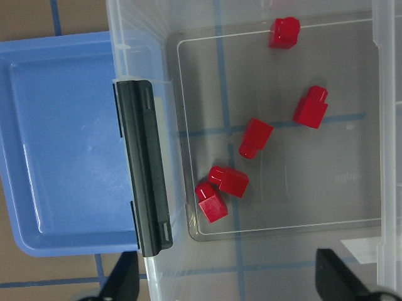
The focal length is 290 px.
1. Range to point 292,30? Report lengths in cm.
38 centimetres
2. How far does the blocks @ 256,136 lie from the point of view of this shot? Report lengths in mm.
412 millimetres
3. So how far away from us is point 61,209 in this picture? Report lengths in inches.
19 inches
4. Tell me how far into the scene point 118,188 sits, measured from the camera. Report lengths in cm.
47 centimetres
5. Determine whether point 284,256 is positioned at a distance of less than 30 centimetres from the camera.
no
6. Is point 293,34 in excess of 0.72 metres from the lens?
no
